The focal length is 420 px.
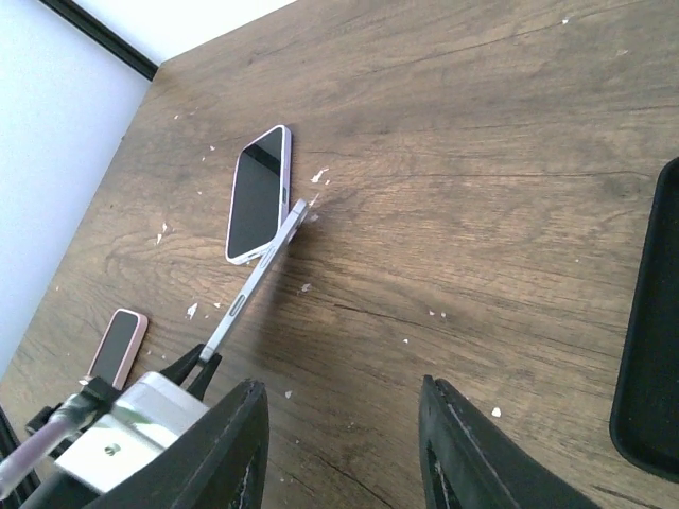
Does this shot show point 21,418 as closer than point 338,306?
No

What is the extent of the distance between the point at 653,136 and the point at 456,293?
0.138 m

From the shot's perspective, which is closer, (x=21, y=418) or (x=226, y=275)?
(x=226, y=275)

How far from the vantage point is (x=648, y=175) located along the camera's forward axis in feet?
0.721

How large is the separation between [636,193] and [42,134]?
0.942 metres

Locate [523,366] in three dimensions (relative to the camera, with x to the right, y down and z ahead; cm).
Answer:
(10.1, 6.1, 22.2)

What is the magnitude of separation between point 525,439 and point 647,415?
55 mm

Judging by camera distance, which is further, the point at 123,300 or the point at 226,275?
the point at 123,300

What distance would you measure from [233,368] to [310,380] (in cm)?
9.2

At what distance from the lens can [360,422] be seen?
0.270 meters

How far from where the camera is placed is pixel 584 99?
0.259 m

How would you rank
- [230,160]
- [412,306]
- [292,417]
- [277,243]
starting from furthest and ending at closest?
[230,160] → [277,243] → [292,417] → [412,306]

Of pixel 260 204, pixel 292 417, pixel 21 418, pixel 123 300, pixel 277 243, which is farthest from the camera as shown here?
pixel 21 418

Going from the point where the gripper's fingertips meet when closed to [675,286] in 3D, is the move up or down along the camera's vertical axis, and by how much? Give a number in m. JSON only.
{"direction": "up", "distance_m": 0.019}

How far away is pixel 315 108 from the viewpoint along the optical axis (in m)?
0.441

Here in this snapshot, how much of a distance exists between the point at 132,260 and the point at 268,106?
28.9cm

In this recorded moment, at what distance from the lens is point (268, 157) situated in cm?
43.7

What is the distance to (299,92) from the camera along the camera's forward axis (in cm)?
47.4

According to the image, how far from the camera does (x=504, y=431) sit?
21.6 centimetres

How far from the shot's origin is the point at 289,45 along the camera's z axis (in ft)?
1.767

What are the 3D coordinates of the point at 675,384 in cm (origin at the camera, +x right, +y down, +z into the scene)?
(14.7, 5.6, 17.8)

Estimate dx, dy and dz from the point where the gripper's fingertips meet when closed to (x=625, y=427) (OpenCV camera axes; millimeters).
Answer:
(127, 43, 87)

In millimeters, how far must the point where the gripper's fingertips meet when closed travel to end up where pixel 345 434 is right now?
197

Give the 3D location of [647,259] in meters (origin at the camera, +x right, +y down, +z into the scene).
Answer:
(0.152, 0.002, 0.200)

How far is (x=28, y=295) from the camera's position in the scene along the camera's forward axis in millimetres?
795

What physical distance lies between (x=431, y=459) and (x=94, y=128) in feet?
3.187

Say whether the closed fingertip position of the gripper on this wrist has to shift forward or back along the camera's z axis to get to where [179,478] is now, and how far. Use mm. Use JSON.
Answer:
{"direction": "back", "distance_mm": 40}
